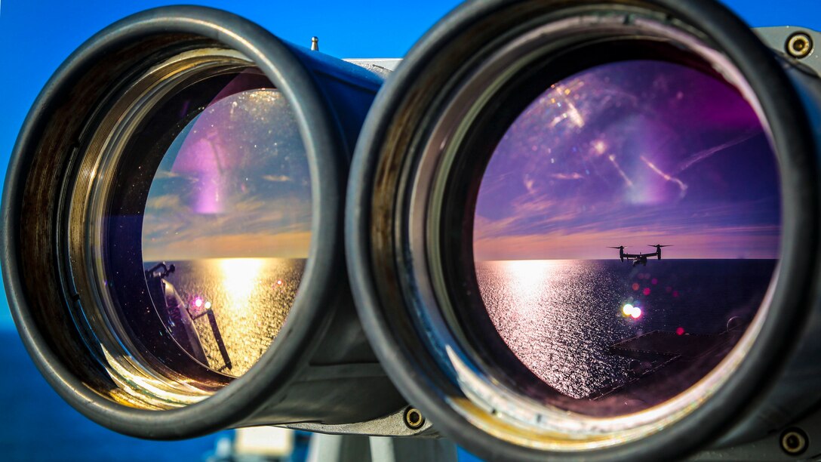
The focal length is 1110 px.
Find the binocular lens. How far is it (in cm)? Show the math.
Pixel: (633, 208)
Opposite edges: (571, 408), (680, 65)
Apparent span = √((680 - 571)² + (408 - 65)²) = 360 px
Physical span ≈ 11.5 cm
Distance = focal length · physical span / apparent span = 1110 · 11.5 / 360 = 35.5 cm
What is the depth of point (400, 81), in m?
0.308
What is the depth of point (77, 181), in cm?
39.2
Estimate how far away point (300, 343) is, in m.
0.308
